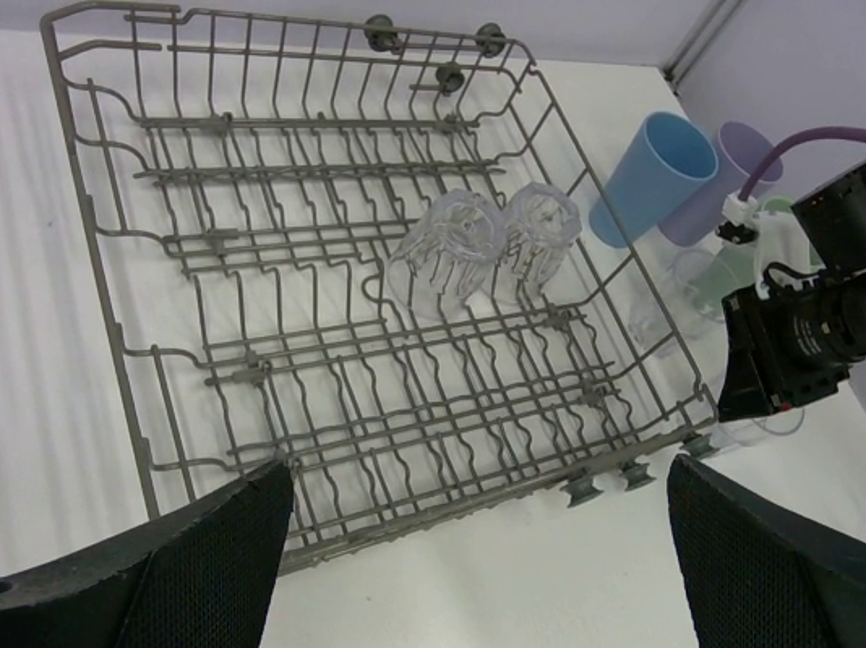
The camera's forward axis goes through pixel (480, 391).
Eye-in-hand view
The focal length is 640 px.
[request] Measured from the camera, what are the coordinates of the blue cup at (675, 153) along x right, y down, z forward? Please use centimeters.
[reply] 20.1, -24.7, 65.7
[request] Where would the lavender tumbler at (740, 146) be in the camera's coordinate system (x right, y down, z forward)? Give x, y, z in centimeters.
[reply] 28.3, -26.7, 69.0
